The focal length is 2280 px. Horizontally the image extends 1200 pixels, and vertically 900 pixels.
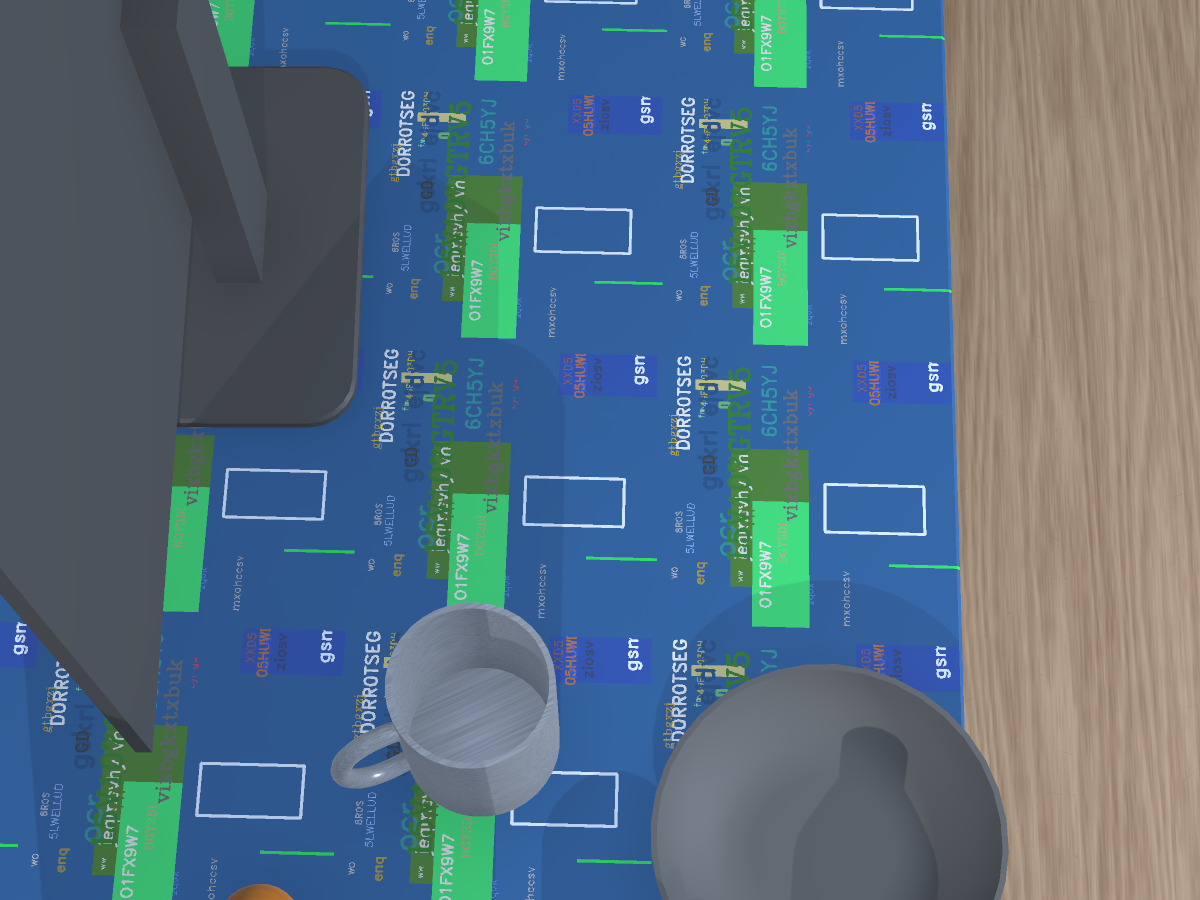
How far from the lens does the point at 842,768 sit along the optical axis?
1.172 m

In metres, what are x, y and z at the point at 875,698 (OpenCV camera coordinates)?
(0.141, 0.127, 1.163)

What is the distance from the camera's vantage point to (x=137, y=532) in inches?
41.65

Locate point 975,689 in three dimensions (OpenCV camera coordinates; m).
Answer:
(0.316, 0.202, 1.920)

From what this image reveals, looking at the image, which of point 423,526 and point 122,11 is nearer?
point 122,11

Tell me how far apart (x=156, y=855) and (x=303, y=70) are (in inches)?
17.82

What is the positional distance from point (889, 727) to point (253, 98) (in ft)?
1.658

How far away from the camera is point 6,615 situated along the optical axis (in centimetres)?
120.5

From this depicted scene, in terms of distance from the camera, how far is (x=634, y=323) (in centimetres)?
126.4

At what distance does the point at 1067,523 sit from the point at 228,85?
1.043 metres

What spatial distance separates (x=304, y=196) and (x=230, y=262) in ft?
0.226

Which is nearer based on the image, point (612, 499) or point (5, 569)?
point (5, 569)

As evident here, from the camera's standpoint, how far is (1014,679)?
1.923m

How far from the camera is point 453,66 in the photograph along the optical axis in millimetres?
1320

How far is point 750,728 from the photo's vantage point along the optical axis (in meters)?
1.166

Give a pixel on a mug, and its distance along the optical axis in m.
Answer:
(465,712), 1.183 m

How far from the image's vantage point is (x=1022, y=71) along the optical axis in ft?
6.974
